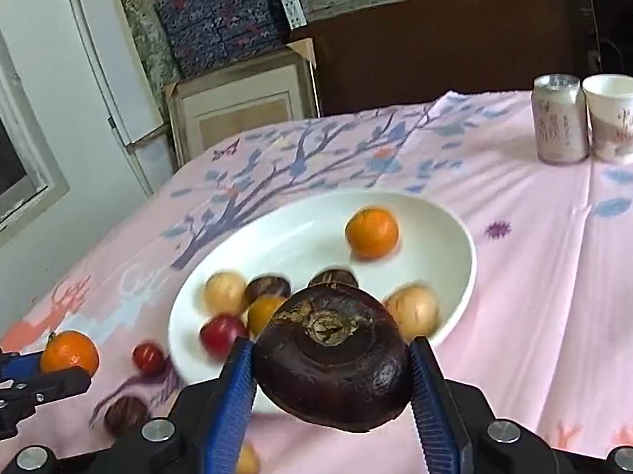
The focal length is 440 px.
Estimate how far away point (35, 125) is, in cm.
121.0
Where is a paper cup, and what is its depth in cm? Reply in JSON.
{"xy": [615, 118], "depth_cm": 37.6}
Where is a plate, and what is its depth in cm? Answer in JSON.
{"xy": [430, 238], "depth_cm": 37.2}
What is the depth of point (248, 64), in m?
1.40
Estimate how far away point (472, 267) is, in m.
0.30
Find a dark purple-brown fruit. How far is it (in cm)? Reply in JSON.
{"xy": [334, 367], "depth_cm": 10.7}
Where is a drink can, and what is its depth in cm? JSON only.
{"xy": [560, 118], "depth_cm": 41.3}
